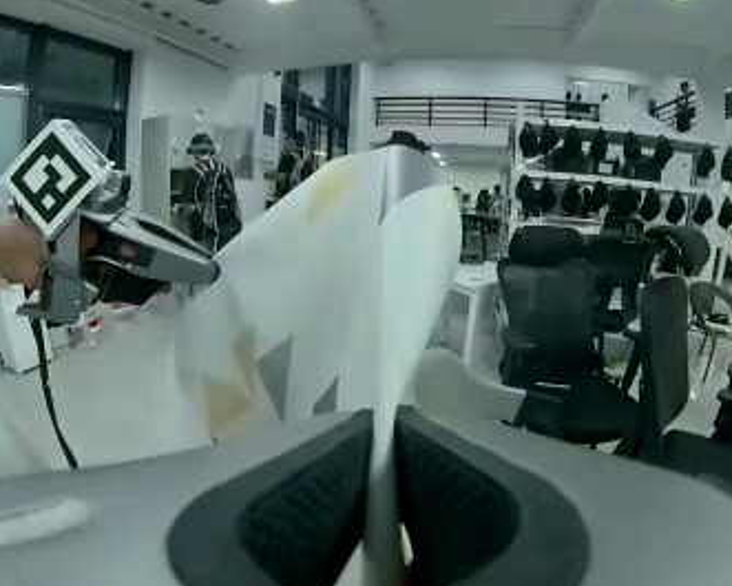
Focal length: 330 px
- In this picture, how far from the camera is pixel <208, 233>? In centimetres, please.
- It's 264.3 cm away.
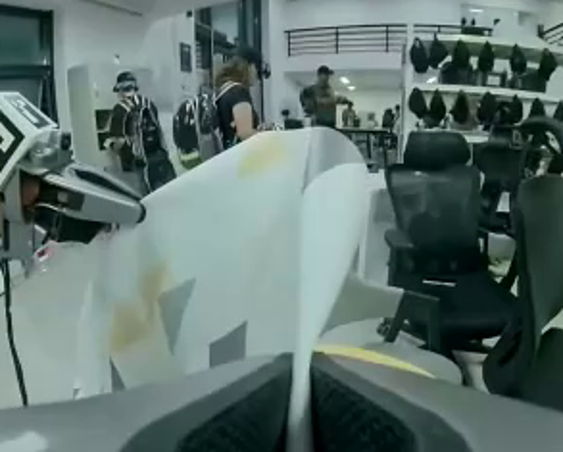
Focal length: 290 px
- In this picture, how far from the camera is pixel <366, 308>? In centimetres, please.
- It's 91.0 cm away.
